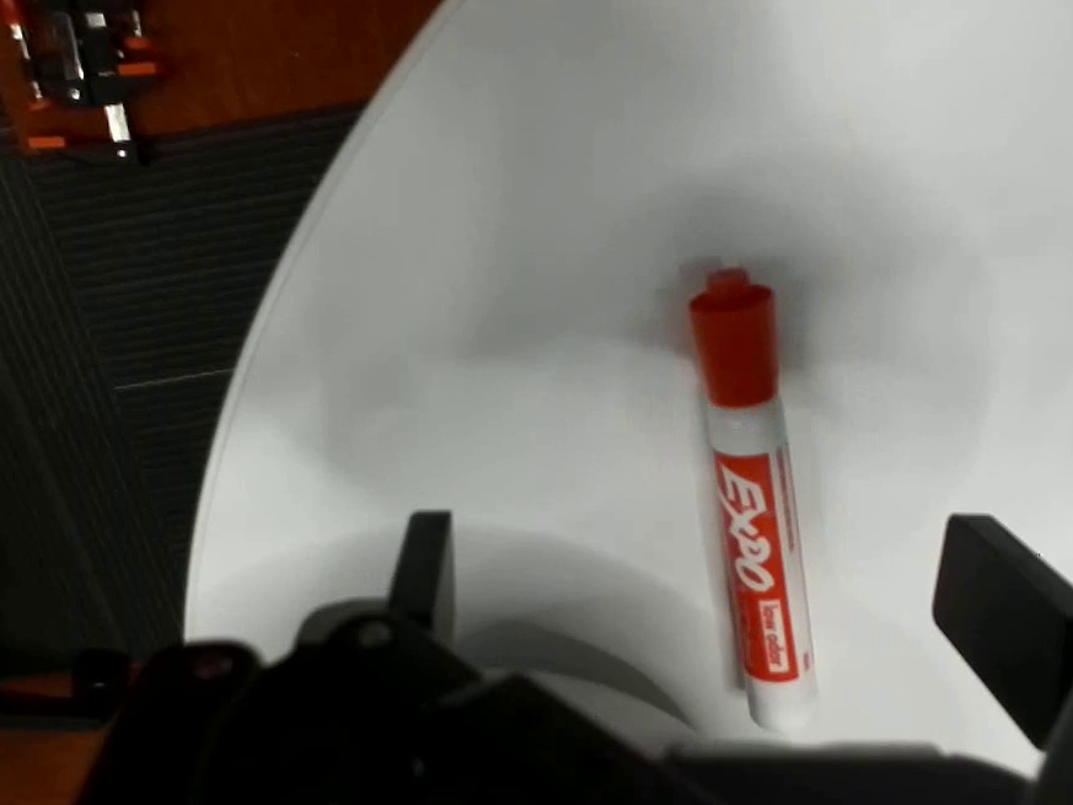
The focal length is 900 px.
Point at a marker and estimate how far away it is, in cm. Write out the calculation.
Location: (757, 498)
Edges: (717, 504), (793, 496)
Size in the image = sqrt((793 - 717)^2 + (504 - 496)^2) = 76 px
True size: about 1.7 cm
Depth = focal length * true size / size in the image = 900 * 1.7 / 76 = 20.1 cm
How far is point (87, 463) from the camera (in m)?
1.00
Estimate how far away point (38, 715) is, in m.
1.01
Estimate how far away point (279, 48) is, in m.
0.81
